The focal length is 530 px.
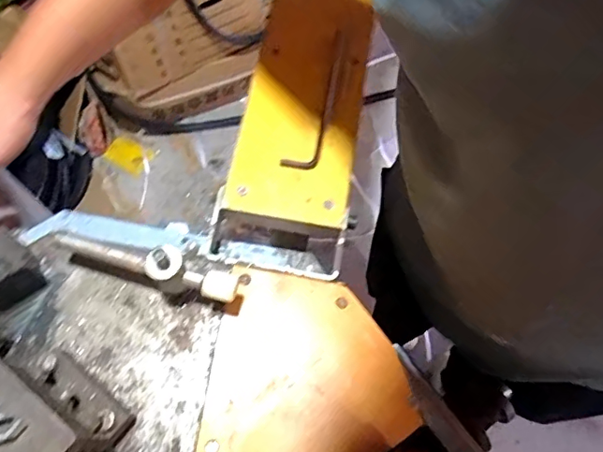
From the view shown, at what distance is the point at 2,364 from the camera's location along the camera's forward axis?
36.6cm

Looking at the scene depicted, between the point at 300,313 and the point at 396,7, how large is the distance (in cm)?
29.5

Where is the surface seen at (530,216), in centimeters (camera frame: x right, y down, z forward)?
(11.3, -0.4, 26.2)

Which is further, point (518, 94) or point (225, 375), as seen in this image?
point (225, 375)

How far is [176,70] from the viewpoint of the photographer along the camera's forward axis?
1432 millimetres

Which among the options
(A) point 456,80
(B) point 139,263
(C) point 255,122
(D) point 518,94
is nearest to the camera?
(D) point 518,94

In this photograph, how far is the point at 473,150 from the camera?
0.882ft

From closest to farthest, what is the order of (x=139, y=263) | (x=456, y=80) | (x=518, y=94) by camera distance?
(x=518, y=94), (x=456, y=80), (x=139, y=263)

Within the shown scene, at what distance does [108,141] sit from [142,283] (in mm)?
1234

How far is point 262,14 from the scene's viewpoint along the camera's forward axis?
146.8cm

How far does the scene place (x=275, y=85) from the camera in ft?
1.838

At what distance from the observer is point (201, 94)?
5.061 feet

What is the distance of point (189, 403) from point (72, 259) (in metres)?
0.175

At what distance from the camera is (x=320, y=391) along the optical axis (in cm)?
45.7

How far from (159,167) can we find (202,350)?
1234 millimetres

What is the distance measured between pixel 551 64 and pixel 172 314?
14.75 inches

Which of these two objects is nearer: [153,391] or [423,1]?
[423,1]

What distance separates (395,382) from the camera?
18.21 inches

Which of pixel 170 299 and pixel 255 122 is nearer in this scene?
pixel 170 299

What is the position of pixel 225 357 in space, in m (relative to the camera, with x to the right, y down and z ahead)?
(-0.068, 0.117, 0.466)

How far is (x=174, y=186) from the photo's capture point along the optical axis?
1.576 metres

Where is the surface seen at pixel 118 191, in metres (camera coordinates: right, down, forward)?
(-0.540, -0.101, 1.558)

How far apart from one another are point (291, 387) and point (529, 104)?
32.0 cm
